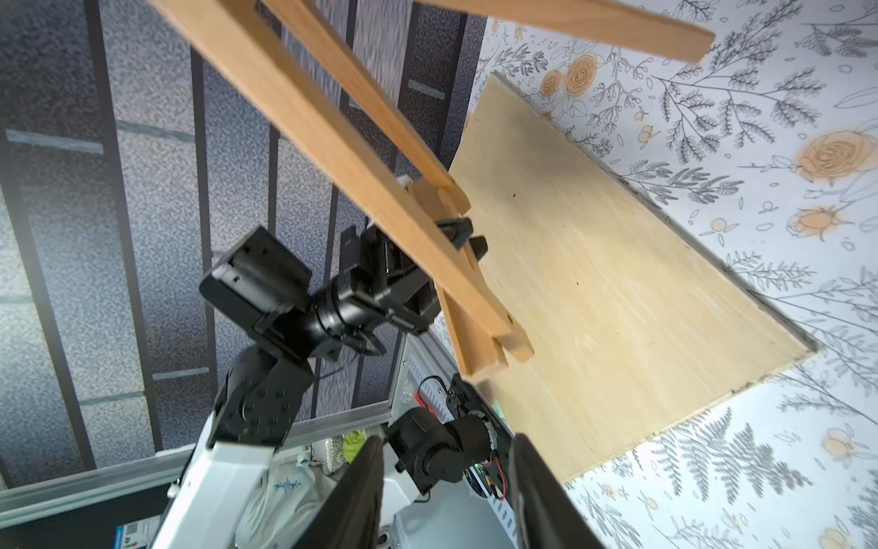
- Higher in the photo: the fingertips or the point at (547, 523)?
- The fingertips.
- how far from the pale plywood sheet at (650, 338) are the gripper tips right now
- 26.1 cm.
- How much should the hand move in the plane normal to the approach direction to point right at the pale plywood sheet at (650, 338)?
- Right 18.5 cm, down 8.2 cm.
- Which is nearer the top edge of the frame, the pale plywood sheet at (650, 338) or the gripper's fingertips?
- The pale plywood sheet at (650, 338).
